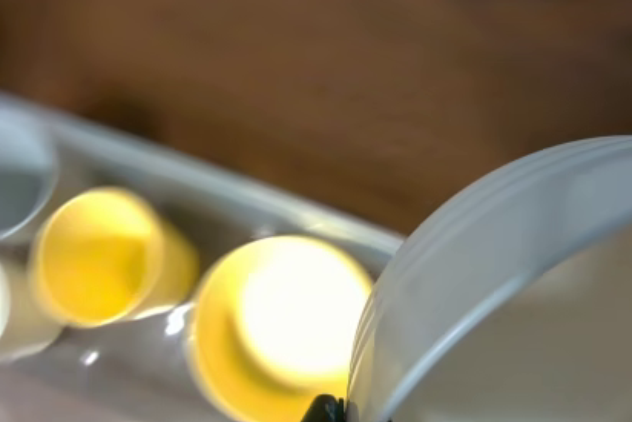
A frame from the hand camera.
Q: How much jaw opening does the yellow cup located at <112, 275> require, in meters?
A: Approx. 0.079 meters.
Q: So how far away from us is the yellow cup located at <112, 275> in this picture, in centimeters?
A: Approx. 31.5 centimeters.
